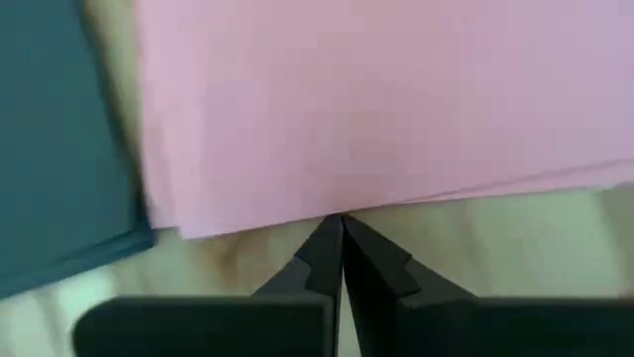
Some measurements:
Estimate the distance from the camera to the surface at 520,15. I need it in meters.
0.10 m

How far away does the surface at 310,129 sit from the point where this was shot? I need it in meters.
0.11 m

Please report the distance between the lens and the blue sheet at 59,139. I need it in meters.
0.11 m

